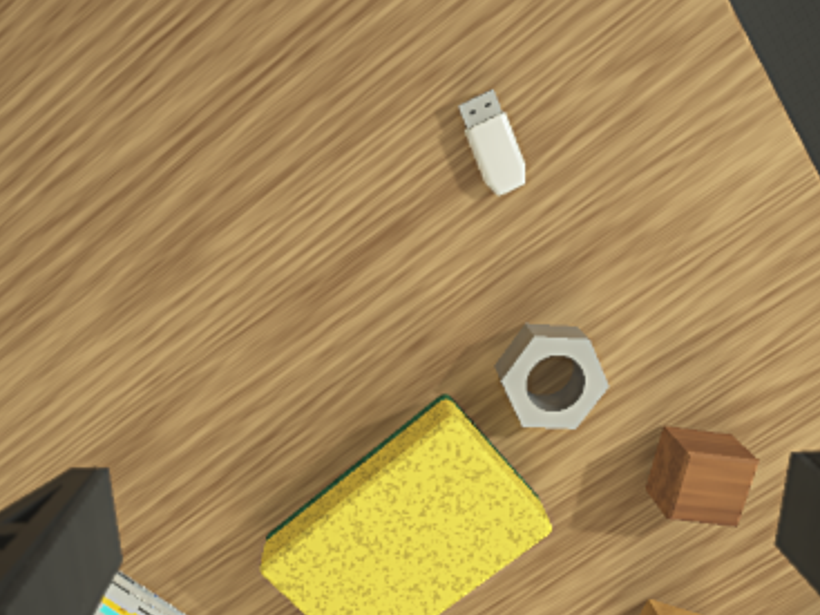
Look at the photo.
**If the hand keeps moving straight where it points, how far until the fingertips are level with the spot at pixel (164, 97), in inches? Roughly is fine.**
9 inches

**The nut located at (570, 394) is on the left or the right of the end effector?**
right

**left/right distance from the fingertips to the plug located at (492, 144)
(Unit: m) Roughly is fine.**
0.03 meters to the right

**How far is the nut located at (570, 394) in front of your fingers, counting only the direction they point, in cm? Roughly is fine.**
22 centimeters

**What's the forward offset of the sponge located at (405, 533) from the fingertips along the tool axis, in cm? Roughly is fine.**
20 centimeters

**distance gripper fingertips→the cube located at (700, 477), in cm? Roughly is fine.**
25 centimeters

